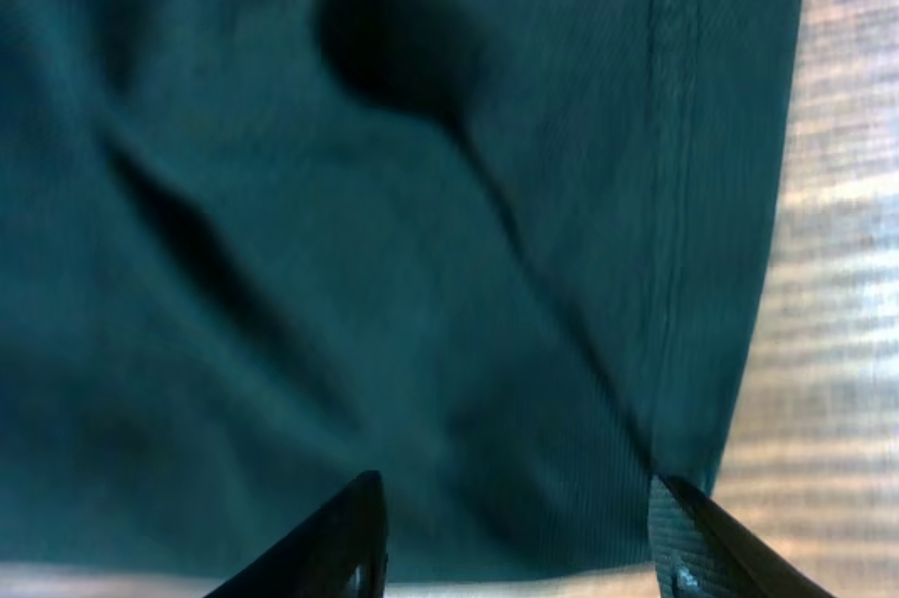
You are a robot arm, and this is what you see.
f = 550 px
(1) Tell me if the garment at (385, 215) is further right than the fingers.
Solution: No.
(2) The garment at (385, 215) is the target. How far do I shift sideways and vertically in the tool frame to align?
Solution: Left 2.4 cm, up 4.6 cm.
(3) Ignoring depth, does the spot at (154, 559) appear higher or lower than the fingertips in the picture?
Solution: Lower.
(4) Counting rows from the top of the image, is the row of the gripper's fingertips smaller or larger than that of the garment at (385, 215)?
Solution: Larger.
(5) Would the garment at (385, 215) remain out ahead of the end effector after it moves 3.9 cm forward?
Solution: No.
